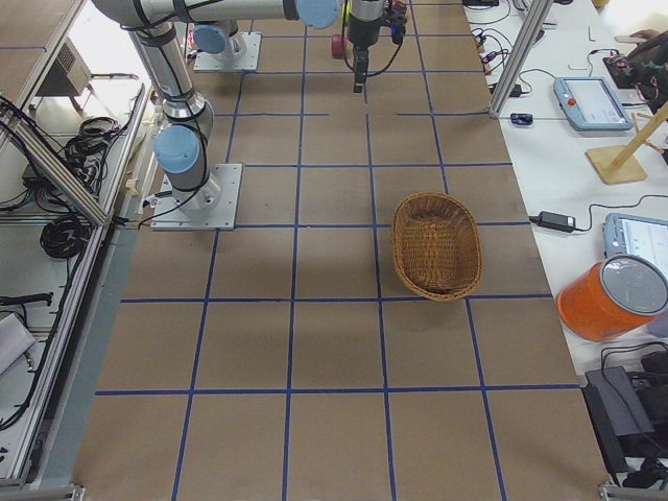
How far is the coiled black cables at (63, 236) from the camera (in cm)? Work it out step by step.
Edges: (53, 256), (73, 216)
Physical span ≈ 21.4 cm
Span in pixels = √((73 - 53)² + (256 - 216)²) = 45 px
Focal length ≈ 380 px
Depth = focal length · physical span / span in pixels = 380 · 21.4 / 45 = 180.7 cm
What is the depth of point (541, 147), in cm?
144.3
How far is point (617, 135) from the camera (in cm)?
145.8
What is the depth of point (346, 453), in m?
0.88
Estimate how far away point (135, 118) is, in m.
2.35
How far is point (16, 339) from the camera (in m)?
1.62
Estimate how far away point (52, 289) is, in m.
1.79
